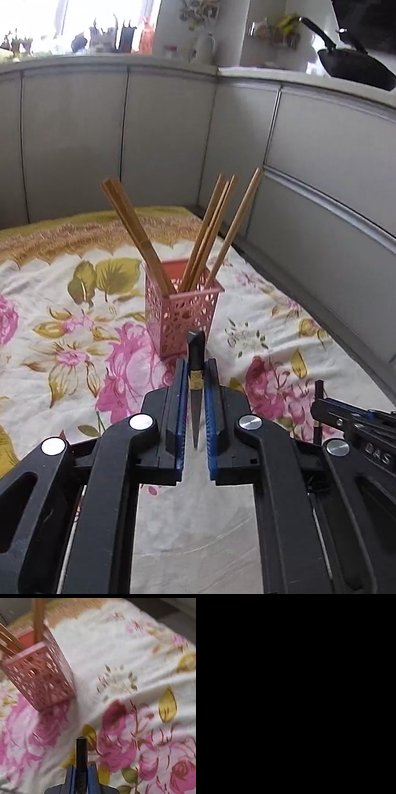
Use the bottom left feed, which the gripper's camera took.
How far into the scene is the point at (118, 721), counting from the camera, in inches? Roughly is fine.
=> Approx. 10 inches.
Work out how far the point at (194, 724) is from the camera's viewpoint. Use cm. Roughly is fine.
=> Approx. 21 centimetres.
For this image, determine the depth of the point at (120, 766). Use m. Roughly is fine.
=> Approx. 0.21 metres.
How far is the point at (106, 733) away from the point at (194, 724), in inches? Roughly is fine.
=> Approx. 4 inches.
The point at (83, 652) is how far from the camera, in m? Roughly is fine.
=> Approx. 0.37 metres.
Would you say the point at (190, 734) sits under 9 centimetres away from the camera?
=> No.
